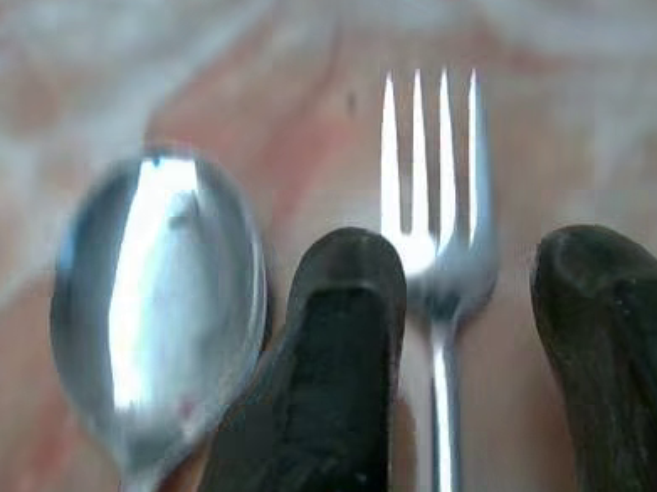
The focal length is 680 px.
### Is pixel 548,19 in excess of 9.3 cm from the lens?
yes

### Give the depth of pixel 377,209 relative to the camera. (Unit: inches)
~5.2 in

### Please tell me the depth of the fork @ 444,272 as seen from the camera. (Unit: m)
~0.129 m

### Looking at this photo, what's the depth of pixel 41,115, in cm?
~17.5 cm

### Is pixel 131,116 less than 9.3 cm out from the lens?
no

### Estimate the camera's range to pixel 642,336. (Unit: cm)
~6.6 cm

